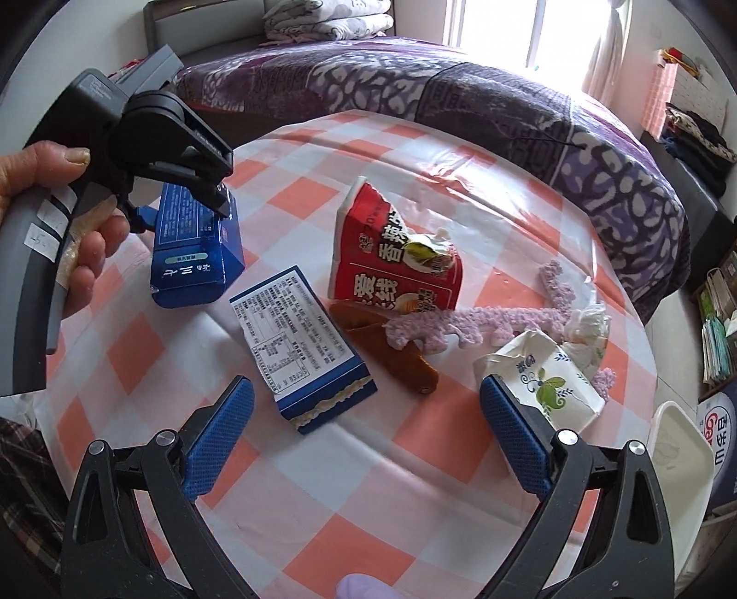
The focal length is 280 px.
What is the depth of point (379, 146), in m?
0.33
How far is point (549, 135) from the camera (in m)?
0.32
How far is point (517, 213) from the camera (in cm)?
27.0
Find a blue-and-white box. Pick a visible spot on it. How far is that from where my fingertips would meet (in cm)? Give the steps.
Where the fingertips would meet: pixel (371, 379), depth ≈ 12.9 cm
Blue-and-white box: pixel (300, 341), depth ≈ 16.9 cm
Ahead = object depth - fingertip depth = 16.9 - 12.9 = 4.0 cm
Right of the fingertips ≈ -4.3 cm
Down from the fingertips ≈ -1.2 cm
Straight-line distance = sqrt(ahead^2 + right^2 + down^2) = sqrt(4.0^2 + (-4.3)^2 + (-1.2)^2) = 6.0 cm
